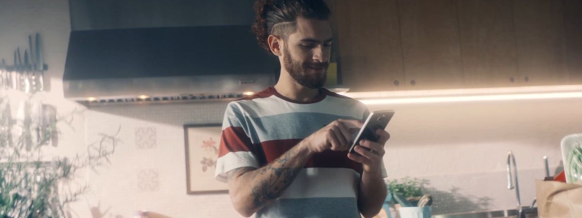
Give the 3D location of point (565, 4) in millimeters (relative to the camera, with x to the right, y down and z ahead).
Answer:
(1508, -576, 3295)

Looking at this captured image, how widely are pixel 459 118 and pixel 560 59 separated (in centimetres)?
63

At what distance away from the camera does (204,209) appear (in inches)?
129

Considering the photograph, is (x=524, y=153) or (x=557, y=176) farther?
(x=524, y=153)

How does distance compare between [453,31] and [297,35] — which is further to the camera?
[453,31]

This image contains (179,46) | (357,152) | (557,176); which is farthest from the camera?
(179,46)

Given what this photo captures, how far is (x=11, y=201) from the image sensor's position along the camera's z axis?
3.21ft

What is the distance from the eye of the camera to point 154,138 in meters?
3.32

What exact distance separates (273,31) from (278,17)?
34 mm

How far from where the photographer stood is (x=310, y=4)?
4.35 ft

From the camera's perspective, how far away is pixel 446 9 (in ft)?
10.3

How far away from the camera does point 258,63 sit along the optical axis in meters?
2.98

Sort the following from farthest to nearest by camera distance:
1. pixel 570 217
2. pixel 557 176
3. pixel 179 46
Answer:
pixel 179 46 → pixel 557 176 → pixel 570 217

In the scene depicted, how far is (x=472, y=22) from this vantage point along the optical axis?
3.16m

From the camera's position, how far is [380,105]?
11.0 ft

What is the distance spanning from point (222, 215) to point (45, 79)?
3.96 feet

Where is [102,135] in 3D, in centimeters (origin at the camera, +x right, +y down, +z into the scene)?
(-101, 14, 331)

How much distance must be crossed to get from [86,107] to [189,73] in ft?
2.41

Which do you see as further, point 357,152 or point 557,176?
point 557,176

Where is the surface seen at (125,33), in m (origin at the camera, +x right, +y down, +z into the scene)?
(-0.82, -0.38, 3.08)

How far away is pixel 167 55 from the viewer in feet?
9.88

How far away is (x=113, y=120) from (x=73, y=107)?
0.74 feet

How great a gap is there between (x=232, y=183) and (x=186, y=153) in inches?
82.2
